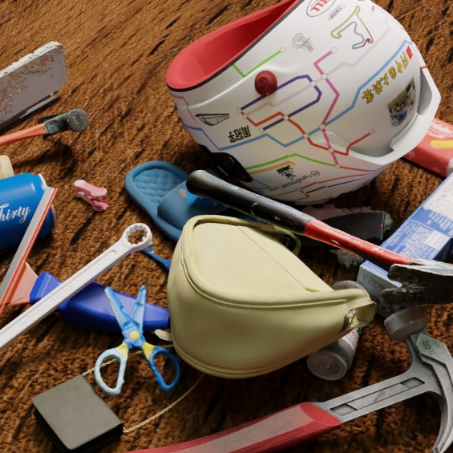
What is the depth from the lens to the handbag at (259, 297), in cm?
71.9
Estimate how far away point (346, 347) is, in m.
0.71
